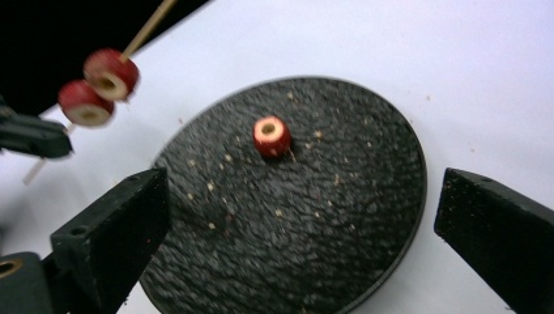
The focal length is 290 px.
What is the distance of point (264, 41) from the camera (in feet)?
1.23

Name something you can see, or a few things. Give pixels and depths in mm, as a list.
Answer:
- round black textured plate [340,229]: 167 mm

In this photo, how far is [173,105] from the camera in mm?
343

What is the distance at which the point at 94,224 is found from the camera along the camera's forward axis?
6.0 centimetres

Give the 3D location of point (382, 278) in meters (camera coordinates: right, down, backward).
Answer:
(0.050, 0.058, -0.134)

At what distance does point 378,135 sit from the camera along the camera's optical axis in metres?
0.20

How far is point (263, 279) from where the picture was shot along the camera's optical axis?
16.1 centimetres

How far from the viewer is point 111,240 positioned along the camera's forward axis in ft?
0.21

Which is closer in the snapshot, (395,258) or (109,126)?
(395,258)

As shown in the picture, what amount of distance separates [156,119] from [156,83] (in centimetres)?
9.1

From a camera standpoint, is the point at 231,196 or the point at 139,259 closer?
the point at 139,259

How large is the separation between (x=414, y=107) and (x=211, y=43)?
0.32 metres

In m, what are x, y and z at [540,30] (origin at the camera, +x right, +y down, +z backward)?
(0.217, -0.104, -0.233)

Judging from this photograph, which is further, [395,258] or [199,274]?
[199,274]

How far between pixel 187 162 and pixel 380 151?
156 mm

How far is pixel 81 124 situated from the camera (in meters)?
0.18

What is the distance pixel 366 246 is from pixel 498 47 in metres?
0.21

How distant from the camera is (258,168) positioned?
0.731 feet
